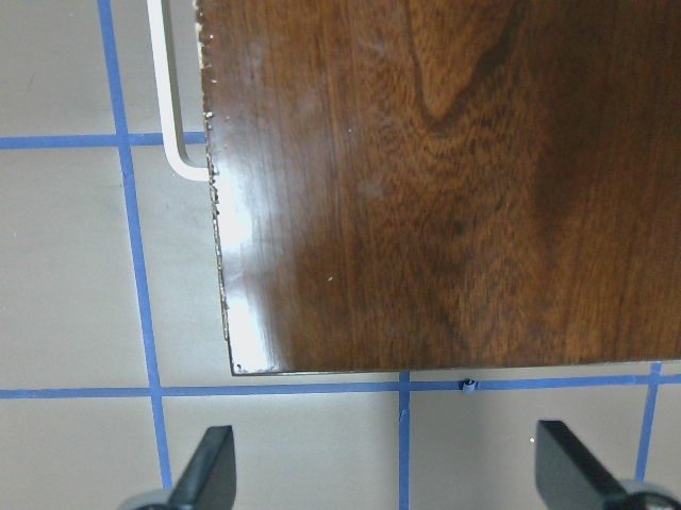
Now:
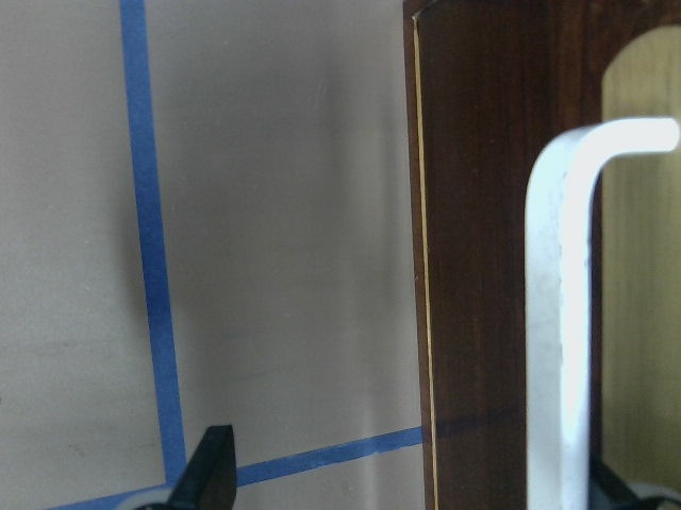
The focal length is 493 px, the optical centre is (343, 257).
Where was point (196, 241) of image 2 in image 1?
out of view
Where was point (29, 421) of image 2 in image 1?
[49, 86]
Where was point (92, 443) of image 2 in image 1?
[79, 104]
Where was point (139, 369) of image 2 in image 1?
[100, 65]
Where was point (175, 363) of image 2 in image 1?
[119, 64]
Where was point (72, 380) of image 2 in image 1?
[68, 67]
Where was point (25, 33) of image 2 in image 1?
out of view
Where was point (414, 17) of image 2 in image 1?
out of view
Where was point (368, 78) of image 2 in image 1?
out of view
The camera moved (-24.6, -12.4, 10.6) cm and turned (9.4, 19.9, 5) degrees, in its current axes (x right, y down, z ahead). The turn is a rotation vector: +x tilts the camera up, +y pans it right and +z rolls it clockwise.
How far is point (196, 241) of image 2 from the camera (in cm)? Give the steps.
Match in image 1: out of view, so can't triangulate
Estimated depth ≈ 22.8 cm
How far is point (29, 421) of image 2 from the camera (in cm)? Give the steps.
Match in image 1: (49, 86)
Lens distortion: small
With the camera's turn undone = (49, 86) rotated by (-9.4, -19.9, -5) degrees = (-251, 173)
Parallax in x = -251 − 29 = -280 px
Pixels from centre = -251 − 343 = -594 px
Depth = (focal length × move right − pixels from centre × move ahead) ÷ parallax = (493 × (-24.6) − (-594) × 10.6) ÷ (-280) = (-12127.8 − (-6296.4)) ÷ (-280) = -5831.4 ÷ (-280) = 20.8 cm
